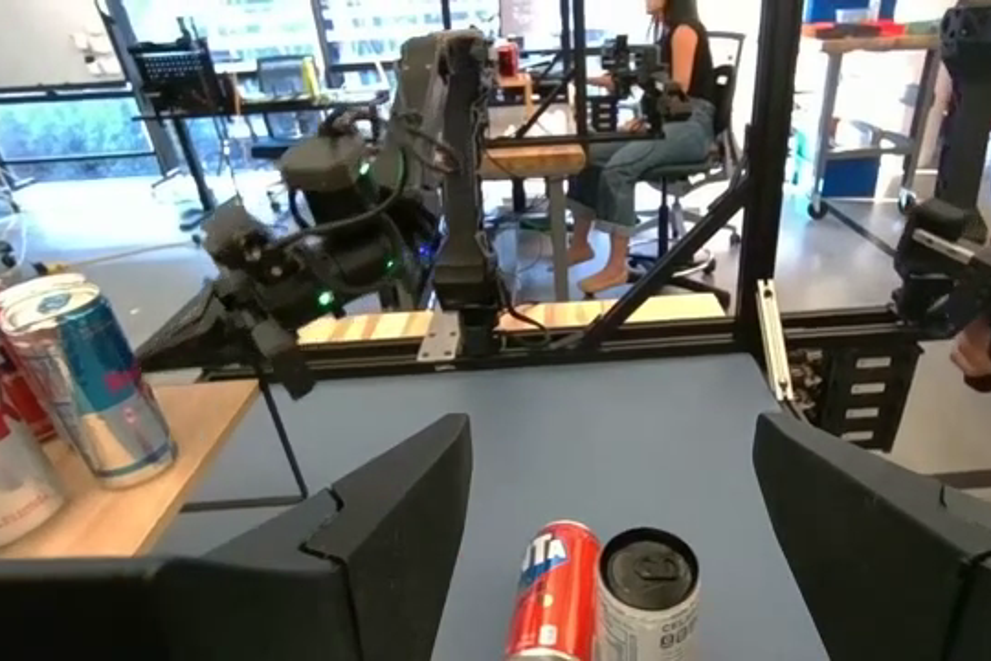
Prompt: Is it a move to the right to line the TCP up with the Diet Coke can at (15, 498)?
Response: nope

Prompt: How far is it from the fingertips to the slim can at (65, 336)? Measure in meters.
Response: 0.384 meters

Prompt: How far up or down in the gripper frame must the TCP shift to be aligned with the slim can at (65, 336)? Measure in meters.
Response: down by 0.064 meters

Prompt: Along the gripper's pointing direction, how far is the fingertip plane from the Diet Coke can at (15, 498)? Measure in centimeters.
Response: 19.9 centimeters

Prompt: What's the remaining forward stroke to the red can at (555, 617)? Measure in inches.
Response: 8.0 inches

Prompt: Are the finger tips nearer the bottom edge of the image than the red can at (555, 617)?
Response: nope

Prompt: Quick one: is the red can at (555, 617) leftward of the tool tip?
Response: yep

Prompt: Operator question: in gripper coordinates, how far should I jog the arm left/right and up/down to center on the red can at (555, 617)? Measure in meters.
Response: left by 0.013 meters; down by 0.249 meters

